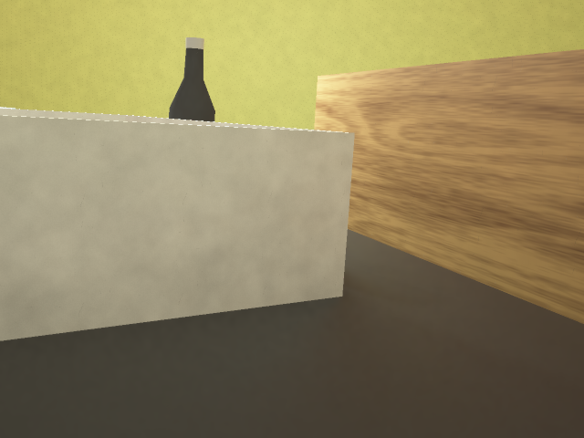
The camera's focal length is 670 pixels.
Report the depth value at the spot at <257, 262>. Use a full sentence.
The range from the camera to the spot at <257, 262> is 0.632 m.

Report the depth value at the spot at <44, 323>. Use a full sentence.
The range from the camera to the spot at <44, 323> is 0.523 m.

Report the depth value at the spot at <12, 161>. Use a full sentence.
The range from the camera to the spot at <12, 161> is 0.490 m.

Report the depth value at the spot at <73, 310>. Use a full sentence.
The range from the camera to the spot at <73, 310> is 0.535 m.

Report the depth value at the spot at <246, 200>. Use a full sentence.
The range from the camera to the spot at <246, 200> is 0.614 m.

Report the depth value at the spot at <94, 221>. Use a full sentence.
The range from the camera to the spot at <94, 221> is 0.533 m.

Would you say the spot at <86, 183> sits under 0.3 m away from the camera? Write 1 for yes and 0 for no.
0

